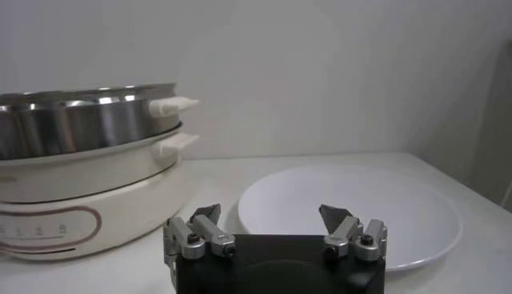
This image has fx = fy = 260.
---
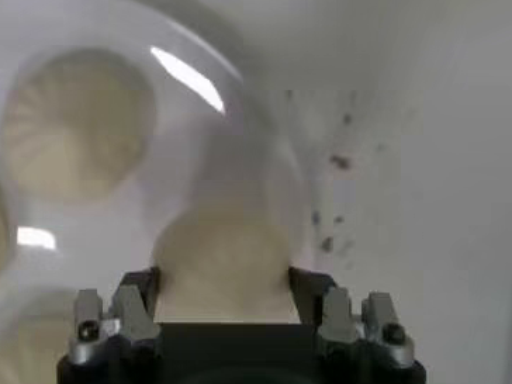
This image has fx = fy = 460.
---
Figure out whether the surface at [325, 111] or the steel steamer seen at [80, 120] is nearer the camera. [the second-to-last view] the steel steamer seen at [80, 120]
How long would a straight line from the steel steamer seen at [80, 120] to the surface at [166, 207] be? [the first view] roughly 17.9 centimeters
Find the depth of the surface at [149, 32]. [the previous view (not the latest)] roughly 68.1 centimeters
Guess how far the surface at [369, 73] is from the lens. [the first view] roughly 65.9 centimeters
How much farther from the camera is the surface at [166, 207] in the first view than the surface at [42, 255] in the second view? 13.2 centimeters
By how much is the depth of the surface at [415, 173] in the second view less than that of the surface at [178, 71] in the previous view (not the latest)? 34.9 centimeters
